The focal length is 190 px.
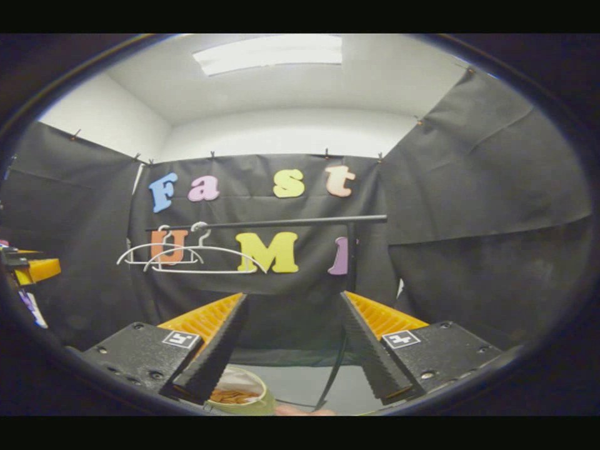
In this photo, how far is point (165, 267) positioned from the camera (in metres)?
0.981

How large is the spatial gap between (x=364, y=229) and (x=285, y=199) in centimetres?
49.5

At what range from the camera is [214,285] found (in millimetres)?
1032

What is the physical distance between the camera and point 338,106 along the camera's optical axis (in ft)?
4.926

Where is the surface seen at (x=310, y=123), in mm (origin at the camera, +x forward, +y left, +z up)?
(1409, -106, 1012)

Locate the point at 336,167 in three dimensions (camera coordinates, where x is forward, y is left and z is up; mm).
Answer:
(1129, -232, 417)

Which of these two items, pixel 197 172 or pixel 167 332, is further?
pixel 197 172

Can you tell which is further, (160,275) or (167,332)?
(160,275)

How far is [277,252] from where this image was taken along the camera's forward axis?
107.4 centimetres

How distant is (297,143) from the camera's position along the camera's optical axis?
133.1 cm

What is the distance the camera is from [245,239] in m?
1.087

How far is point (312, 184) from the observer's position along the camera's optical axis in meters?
1.125

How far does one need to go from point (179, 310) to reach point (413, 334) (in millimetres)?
1318

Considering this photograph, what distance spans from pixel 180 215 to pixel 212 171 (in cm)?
37.8

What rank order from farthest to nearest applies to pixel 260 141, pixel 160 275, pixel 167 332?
pixel 260 141 → pixel 160 275 → pixel 167 332

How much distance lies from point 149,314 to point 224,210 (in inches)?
37.60

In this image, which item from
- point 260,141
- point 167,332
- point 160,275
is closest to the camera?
point 167,332

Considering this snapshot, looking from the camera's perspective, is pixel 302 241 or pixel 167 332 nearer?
pixel 167 332

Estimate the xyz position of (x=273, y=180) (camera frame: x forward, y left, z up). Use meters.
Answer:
(1.118, 0.158, 0.310)

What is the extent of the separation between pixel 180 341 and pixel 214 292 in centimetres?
115.3

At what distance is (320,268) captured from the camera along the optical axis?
1.048 metres

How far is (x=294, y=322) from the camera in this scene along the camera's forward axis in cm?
103.1

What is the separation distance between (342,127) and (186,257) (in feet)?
5.484
